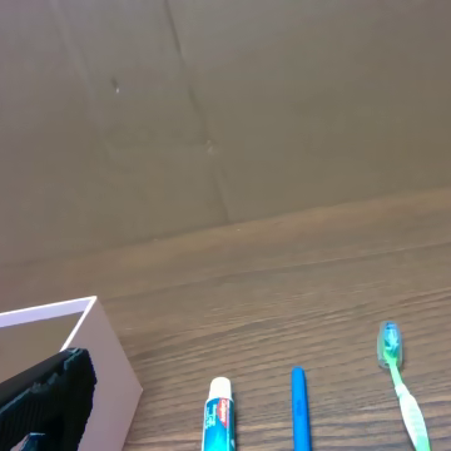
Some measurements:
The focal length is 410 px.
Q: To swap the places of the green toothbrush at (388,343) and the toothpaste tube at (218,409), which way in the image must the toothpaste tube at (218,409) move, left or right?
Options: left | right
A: right
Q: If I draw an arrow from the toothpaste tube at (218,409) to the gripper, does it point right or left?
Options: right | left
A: right
